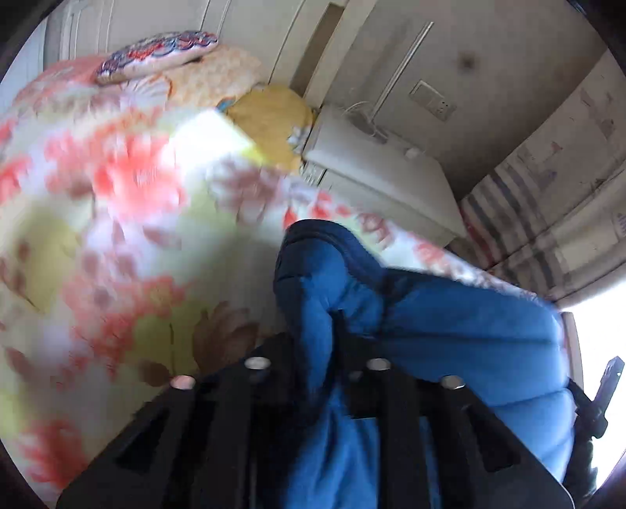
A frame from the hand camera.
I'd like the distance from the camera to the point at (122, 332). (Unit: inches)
4.6 inches
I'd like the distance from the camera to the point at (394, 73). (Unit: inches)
23.1 inches
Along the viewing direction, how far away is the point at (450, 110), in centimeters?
66.4 centimeters
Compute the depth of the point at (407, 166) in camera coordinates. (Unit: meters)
0.713 meters
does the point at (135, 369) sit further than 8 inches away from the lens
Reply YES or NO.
NO
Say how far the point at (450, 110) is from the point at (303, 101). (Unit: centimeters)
54.1 centimeters
